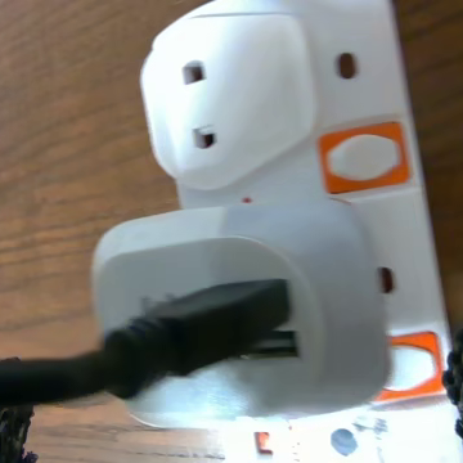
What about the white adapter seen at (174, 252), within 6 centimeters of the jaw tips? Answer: yes
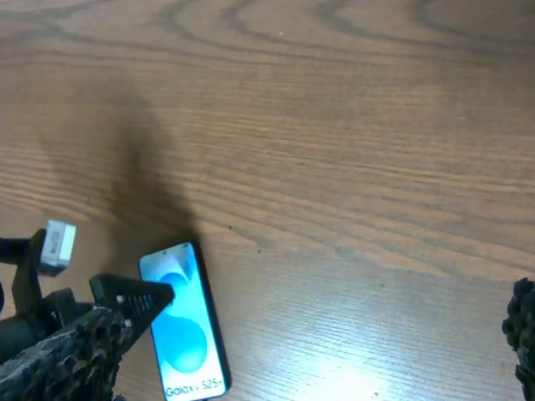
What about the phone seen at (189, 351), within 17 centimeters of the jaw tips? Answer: no
